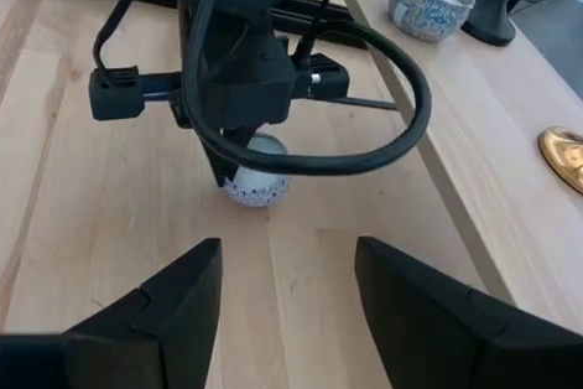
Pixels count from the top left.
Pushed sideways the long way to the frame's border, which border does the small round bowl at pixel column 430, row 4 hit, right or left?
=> Left.
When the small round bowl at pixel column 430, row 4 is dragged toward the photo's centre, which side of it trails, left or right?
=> Right.
